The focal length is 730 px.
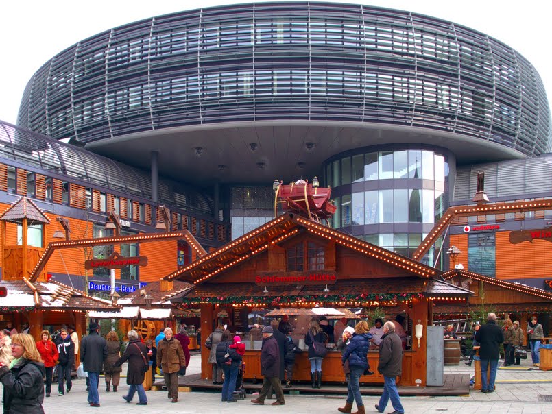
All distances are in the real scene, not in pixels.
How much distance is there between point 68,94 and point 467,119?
28.9 m

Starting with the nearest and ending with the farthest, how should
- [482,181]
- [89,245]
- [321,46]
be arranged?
[482,181], [89,245], [321,46]

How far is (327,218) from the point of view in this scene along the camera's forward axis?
21.5 metres

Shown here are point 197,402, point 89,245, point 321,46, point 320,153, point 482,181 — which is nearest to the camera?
point 197,402

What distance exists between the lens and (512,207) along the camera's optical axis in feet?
58.5

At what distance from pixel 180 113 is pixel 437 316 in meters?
24.4

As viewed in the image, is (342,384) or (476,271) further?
(476,271)

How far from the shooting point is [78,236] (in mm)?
46481

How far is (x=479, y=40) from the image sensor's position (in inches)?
2004

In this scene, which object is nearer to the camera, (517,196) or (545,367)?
(545,367)

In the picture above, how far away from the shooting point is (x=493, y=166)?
5649cm

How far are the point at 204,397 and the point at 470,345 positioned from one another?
35.0 feet

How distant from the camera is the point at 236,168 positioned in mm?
61510

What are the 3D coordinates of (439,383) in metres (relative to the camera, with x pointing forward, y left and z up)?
(16.95, -3.80, -4.10)

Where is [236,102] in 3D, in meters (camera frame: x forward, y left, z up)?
(48.08, 2.59, 6.93)

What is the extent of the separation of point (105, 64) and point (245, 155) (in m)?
12.8

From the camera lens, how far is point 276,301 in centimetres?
1838

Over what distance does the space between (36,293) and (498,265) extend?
38.7 meters

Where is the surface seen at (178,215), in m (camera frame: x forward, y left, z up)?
(60.45, 8.12, -0.72)

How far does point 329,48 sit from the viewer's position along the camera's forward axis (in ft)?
154

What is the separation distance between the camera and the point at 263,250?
63.4ft

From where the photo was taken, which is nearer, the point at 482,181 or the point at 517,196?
the point at 482,181

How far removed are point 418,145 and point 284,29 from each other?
12.8 m
